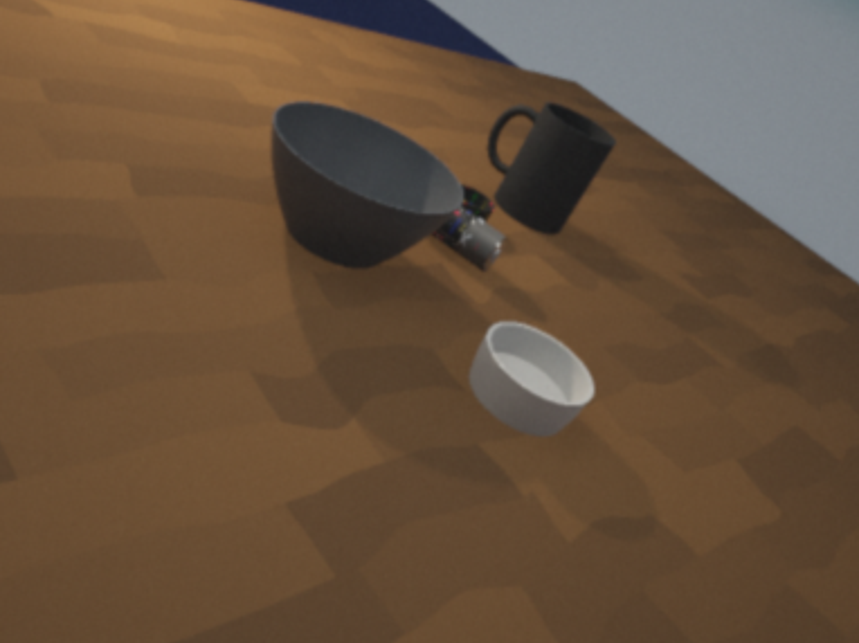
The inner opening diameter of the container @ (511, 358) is 7 centimetres.
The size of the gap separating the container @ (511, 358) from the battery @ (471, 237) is 10 centimetres.
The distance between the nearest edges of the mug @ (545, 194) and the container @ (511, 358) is 25 centimetres.
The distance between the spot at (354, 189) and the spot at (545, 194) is 21 centimetres.
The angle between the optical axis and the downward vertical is 60°.
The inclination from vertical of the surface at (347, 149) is 23°.
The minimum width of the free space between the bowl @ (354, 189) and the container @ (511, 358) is 8 centimetres.
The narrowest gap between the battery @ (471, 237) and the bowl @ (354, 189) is 3 centimetres.
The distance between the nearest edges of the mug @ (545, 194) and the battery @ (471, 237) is 12 centimetres.
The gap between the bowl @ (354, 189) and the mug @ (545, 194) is 17 centimetres.
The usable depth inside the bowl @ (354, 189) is 6 centimetres.
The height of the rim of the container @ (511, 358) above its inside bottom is 2 centimetres.
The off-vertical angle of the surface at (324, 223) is 26°.
